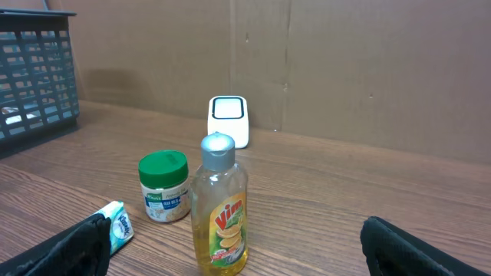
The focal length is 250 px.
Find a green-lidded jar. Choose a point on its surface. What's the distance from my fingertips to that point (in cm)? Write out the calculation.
Where the fingertips would meet: pixel (242, 228), depth ≈ 9.5 cm
Green-lidded jar: pixel (163, 186), depth ≈ 32.3 cm
Forward = object depth - fingertip depth = 32.3 - 9.5 = 22.8 cm
Right of the fingertips ≈ -10.3 cm
Down from the fingertips ≈ 3.0 cm
Distance = sqrt(forward^2 + right^2 + down^2) = sqrt(22.8^2 + (-10.3)^2 + 3.0^2) = 25.2 cm
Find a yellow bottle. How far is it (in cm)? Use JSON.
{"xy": [220, 207], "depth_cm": 23.1}
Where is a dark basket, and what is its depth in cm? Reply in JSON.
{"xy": [34, 73], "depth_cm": 51.9}
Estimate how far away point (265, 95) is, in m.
0.638
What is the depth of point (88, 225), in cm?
8.2
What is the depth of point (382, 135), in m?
0.559
